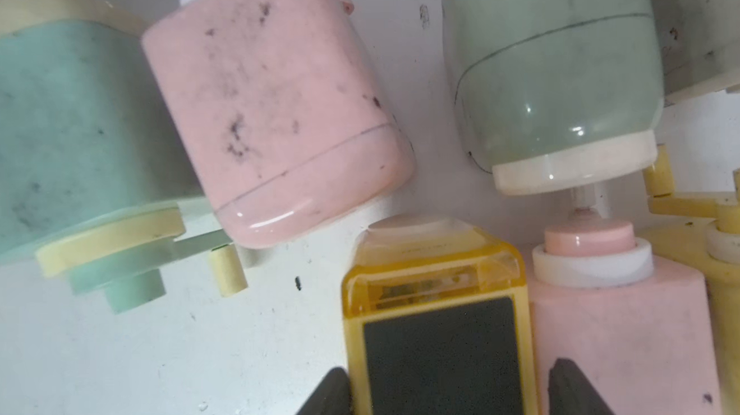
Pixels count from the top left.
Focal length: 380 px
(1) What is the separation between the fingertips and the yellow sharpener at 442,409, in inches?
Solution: Approximately 0.3 in.
